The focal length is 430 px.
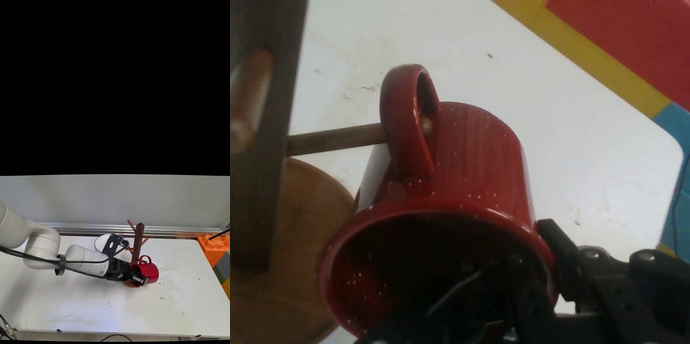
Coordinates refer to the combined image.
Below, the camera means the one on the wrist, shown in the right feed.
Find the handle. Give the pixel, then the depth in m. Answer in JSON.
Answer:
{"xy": [409, 121], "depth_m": 0.138}

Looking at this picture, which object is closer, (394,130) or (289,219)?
(394,130)

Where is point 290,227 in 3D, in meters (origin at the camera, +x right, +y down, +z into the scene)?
(-0.113, 0.037, 0.291)

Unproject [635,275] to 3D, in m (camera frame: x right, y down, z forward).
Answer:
(0.054, 0.032, 0.136)

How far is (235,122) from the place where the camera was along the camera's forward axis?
0.09m

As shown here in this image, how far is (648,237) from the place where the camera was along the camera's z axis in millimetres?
449

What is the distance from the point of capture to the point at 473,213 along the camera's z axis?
0.446 ft

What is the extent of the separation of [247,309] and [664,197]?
1.405 feet

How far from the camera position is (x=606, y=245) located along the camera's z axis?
0.42 meters

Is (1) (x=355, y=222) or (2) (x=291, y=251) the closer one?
(1) (x=355, y=222)

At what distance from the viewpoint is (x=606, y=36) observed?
2.504ft

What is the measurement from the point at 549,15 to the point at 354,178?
1.872 feet

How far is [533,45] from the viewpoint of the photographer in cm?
55.2

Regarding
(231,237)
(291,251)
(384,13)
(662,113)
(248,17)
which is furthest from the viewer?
(662,113)

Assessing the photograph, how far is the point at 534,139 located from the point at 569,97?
9.8 centimetres

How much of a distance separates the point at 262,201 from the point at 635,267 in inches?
6.65

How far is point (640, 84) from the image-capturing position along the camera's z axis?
0.79 metres

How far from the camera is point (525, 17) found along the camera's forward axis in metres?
0.79
